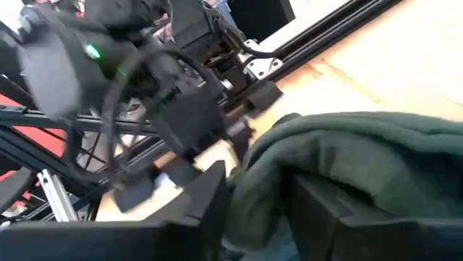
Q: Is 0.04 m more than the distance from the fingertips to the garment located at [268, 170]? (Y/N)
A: Y
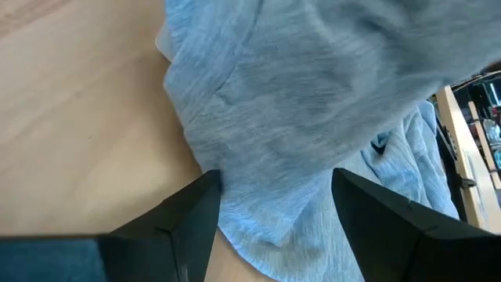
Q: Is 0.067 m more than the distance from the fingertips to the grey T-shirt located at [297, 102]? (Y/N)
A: Y
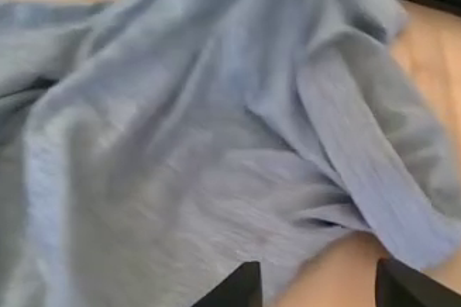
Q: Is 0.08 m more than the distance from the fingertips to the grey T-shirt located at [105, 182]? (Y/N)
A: N
